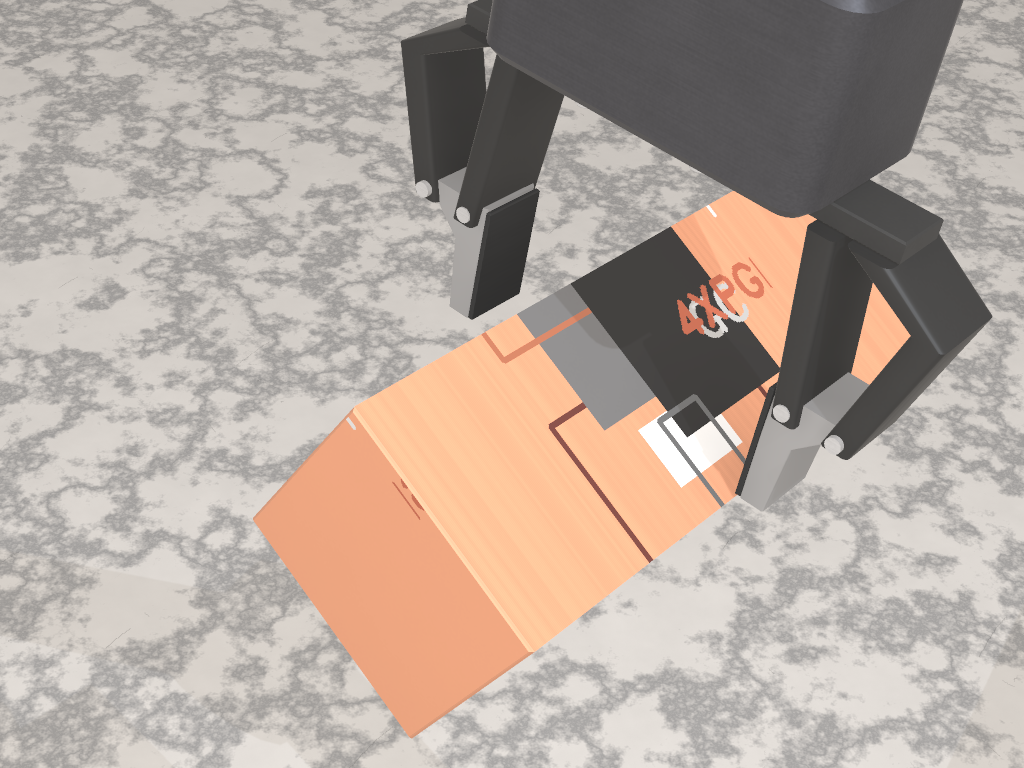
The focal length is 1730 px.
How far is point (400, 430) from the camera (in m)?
0.40
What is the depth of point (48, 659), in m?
1.45
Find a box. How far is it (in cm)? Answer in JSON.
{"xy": [547, 457], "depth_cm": 42.0}
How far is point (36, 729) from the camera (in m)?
1.39
